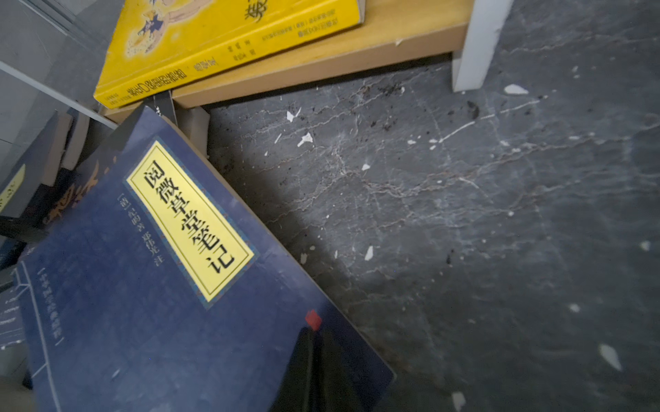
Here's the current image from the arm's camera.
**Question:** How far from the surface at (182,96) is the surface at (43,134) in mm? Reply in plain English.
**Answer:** It's about 260 mm.

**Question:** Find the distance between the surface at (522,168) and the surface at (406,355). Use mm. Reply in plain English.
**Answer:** They're about 92 mm apart.

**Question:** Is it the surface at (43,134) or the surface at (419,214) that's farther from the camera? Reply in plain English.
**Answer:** The surface at (43,134), by depth.

